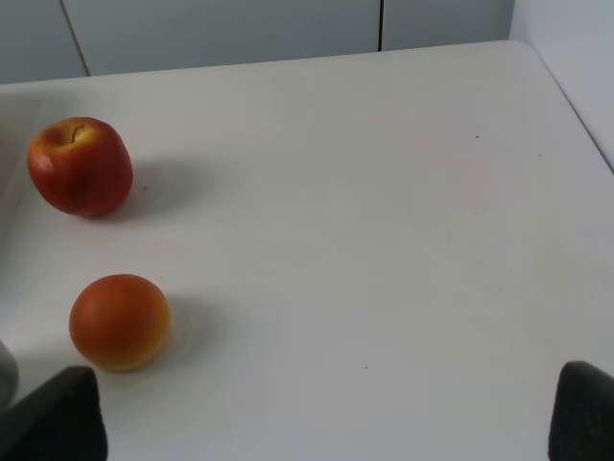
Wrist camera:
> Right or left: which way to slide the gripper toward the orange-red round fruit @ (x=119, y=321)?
Left
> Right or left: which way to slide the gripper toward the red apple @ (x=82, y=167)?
Left
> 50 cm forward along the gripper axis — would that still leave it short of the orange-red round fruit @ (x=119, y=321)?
No
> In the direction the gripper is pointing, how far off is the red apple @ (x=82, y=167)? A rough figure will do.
14 in
